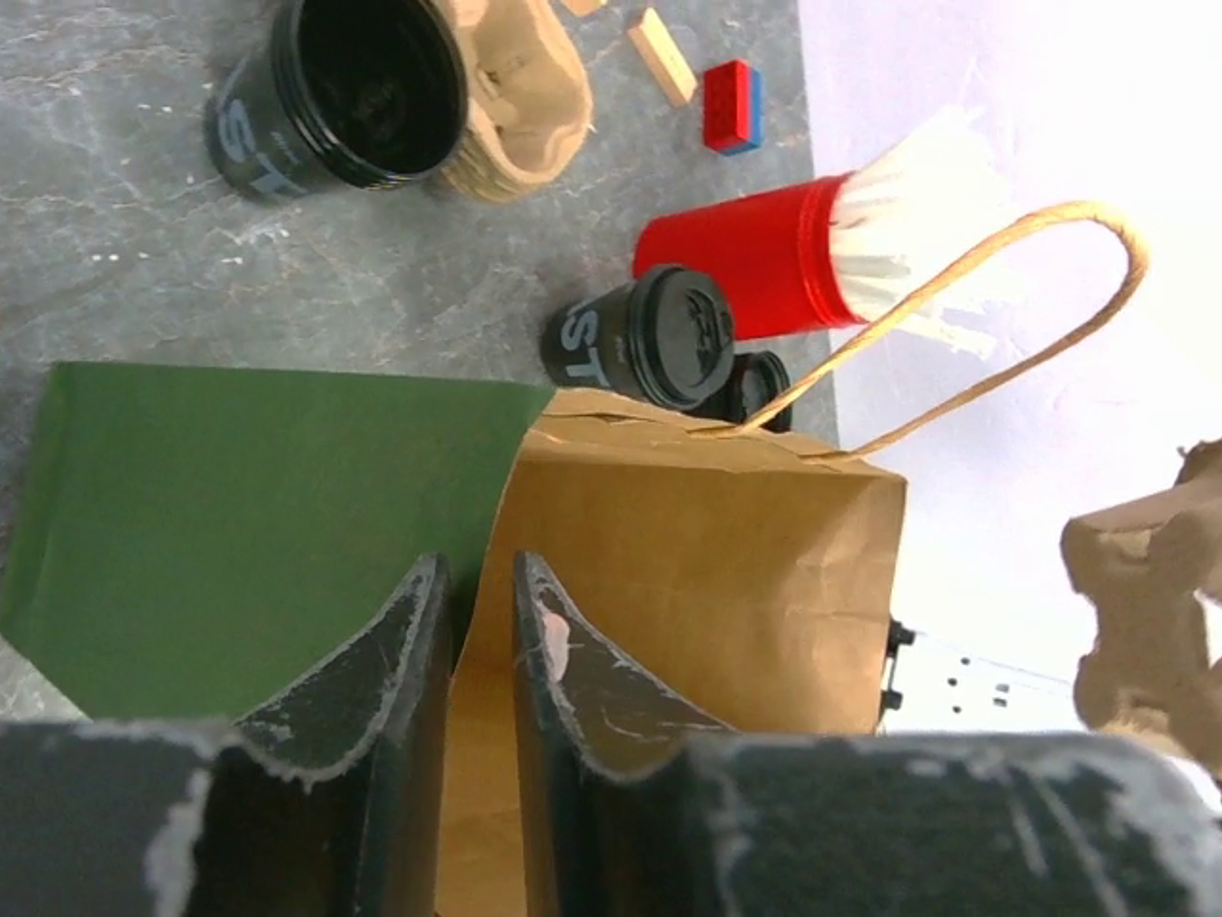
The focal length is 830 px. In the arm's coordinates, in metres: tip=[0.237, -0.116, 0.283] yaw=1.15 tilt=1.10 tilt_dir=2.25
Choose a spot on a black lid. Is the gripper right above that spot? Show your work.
Black lid: pixel (686, 319)
Where the gripper would land: (371, 554)
Gap right in the picture ≈ 0.318 m
Gap up in the picture ≈ 0.115 m
Picture right, in the arm's axes = (cos(yaw), sin(yaw)) = (cos(1.15), sin(1.15)) = (0.408, 0.913)
Picture up, in the arm's axes = (-sin(yaw), cos(yaw)) = (-0.913, 0.408)
Move = gap right × picture right + gap up × picture up = 0.318 × (0.408, 0.913) + 0.115 × (-0.913, 0.408) = (0.025, 0.337) m
Goal = tip + move = (0.237, -0.116) + (0.025, 0.337) = (0.262, 0.221) m
Distance to move = √(0.025² + 0.337²) = 0.338 m
Lined up (within 0.02 m)? 0.338 ≥ 0.02, so no
